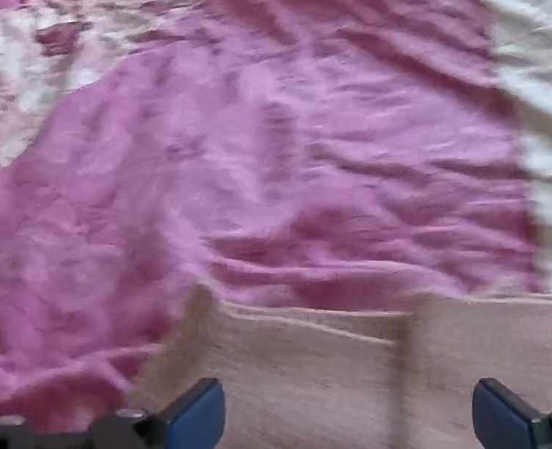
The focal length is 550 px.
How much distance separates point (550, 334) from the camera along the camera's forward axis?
0.255 meters

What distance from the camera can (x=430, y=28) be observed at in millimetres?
587

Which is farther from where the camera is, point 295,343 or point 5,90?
point 5,90

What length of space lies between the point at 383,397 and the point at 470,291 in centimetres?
9.6

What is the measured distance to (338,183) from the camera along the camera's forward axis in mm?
378

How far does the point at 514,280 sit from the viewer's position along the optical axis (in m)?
0.299

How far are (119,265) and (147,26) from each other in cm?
47.9

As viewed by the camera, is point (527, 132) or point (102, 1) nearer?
point (527, 132)

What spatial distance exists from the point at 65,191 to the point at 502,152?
1.089 ft

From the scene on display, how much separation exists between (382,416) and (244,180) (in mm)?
211

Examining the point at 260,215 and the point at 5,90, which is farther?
the point at 5,90

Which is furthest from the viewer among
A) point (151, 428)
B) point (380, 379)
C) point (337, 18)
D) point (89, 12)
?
point (89, 12)

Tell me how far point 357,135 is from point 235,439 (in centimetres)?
28.2

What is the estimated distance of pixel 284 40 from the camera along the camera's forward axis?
603 millimetres

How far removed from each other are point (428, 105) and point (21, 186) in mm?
353

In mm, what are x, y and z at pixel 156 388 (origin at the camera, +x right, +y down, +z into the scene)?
(-55, 72, 233)

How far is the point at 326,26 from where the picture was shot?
62.0cm

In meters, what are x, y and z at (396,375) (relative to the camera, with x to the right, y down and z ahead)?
(0.056, 0.071, 0.245)

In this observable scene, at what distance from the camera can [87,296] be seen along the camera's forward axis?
12.12 inches

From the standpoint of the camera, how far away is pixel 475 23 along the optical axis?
0.597 meters

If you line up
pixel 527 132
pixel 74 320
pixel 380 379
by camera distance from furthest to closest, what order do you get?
1. pixel 527 132
2. pixel 74 320
3. pixel 380 379

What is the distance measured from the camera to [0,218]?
37.0 centimetres

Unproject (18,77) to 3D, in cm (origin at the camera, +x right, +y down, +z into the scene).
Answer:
(-31.7, -17.8, 59.8)
